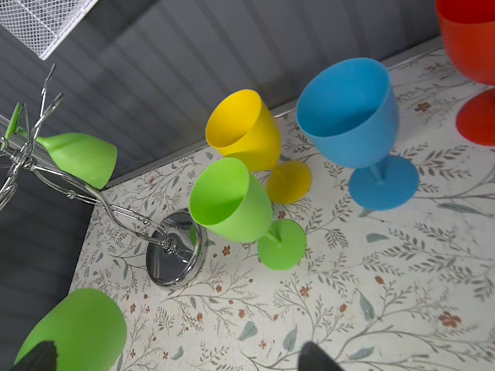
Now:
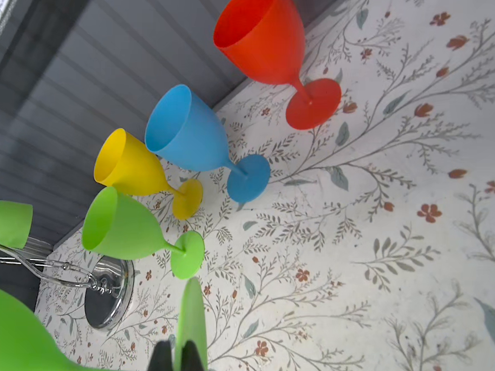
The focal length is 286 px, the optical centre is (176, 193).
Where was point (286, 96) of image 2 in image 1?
[461, 95]
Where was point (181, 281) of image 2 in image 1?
[270, 271]
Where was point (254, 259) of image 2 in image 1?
[377, 279]
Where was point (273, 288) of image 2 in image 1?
[401, 320]
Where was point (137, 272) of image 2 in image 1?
[211, 242]
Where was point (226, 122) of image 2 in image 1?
hidden
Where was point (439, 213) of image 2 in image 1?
out of view
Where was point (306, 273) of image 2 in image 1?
[456, 319]
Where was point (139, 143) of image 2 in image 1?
[268, 113]
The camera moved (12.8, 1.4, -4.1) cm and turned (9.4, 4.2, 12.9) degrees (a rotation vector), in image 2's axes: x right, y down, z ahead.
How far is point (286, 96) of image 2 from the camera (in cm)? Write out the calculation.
In image 1: (461, 95)
Lens distortion: small, but non-square pixels can throw off triangulation
Depth by eye ~ 43.8 cm
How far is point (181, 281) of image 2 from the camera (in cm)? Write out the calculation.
In image 1: (270, 271)
Lens distortion: small, but non-square pixels can throw off triangulation
Depth by eye ~ 45.4 cm
